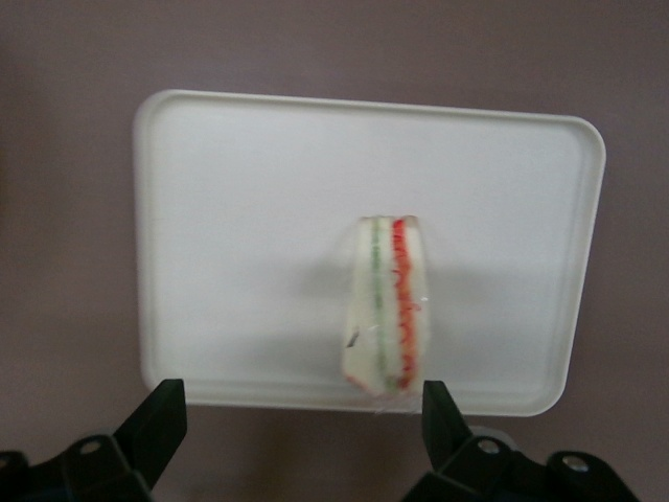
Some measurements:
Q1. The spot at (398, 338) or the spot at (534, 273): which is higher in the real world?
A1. spot at (398, 338)

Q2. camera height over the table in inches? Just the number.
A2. 13.5

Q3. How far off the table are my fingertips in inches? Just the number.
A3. 7.5

